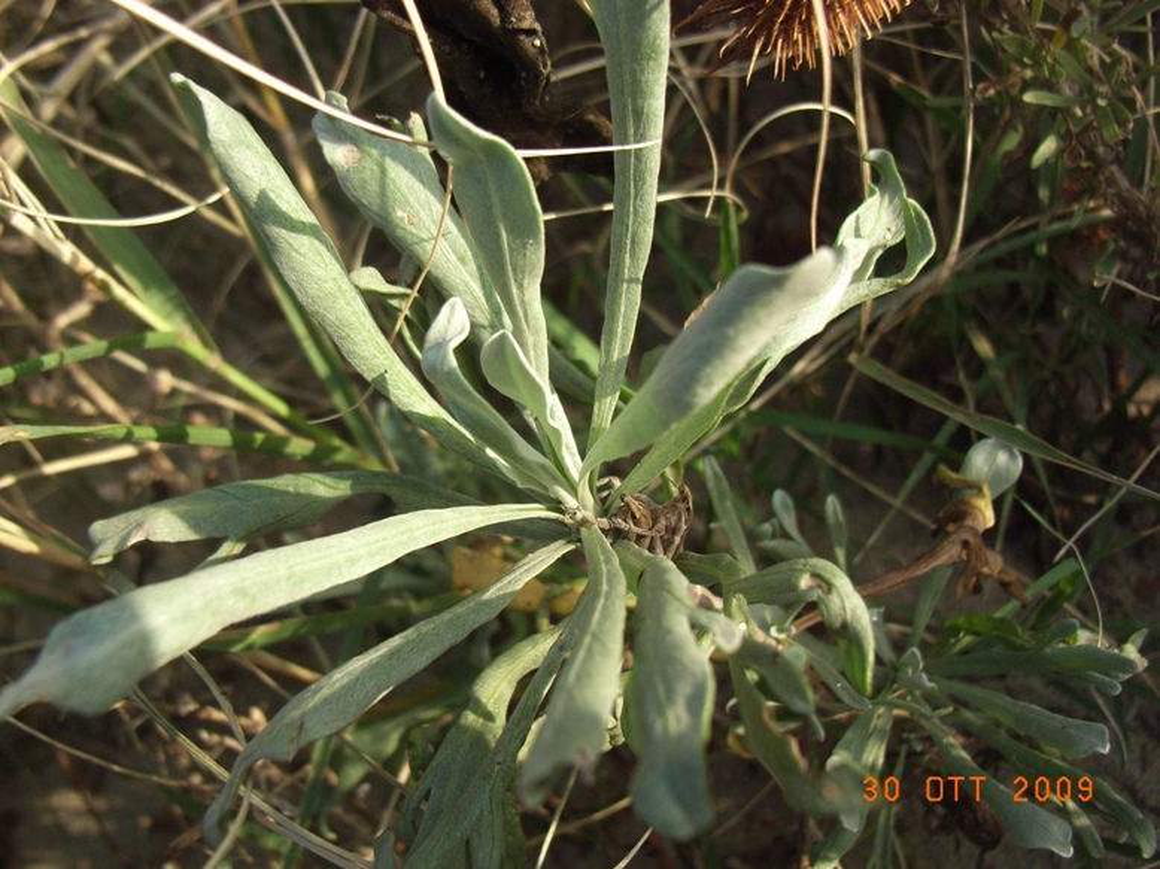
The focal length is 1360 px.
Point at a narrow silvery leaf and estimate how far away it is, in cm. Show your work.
Position in the image: (310, 263)
Opposite edges: (176, 75), (480, 465)
Apparent span = √((480 - 176)² + (465 - 75)²) = 494 px
Physical span ≈ 7.5 cm
Depth = focal length × physical span / apparent span = 1360 × 7.5 / 494 = 20.6 cm
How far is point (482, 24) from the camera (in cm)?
20.8
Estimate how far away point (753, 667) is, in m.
0.18
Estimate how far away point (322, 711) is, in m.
0.19
